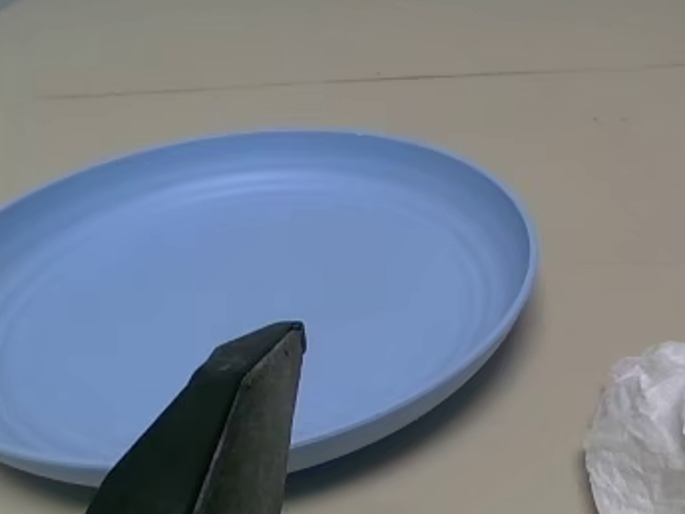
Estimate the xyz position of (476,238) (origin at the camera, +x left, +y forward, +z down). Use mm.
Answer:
(-48, 269, -7)

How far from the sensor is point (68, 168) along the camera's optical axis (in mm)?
395

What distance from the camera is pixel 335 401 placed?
0.716ft

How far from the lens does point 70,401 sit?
0.23m

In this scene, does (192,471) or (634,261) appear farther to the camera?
(634,261)

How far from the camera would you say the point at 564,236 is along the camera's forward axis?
11.42 inches

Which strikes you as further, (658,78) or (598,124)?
(658,78)

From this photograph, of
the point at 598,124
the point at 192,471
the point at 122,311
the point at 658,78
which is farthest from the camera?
the point at 658,78

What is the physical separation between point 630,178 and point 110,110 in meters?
0.29

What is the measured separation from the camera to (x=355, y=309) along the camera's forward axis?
25.5 cm

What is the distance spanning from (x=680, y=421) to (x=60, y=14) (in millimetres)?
666

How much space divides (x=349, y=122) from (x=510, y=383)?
0.740 feet

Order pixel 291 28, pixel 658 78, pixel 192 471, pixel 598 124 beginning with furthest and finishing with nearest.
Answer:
pixel 291 28
pixel 658 78
pixel 598 124
pixel 192 471

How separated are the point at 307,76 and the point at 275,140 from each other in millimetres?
162

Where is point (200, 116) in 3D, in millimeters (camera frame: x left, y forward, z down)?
(76, 444, -77)

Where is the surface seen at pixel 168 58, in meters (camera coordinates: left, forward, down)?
(0.114, 0.546, -0.134)

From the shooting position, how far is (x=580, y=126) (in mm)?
381

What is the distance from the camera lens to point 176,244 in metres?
0.30

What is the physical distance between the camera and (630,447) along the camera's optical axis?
0.557 feet

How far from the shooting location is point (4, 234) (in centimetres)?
29.0

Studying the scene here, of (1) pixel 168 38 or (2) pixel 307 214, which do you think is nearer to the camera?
(2) pixel 307 214

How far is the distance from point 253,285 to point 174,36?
1.239ft

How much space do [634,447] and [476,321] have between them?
0.07m
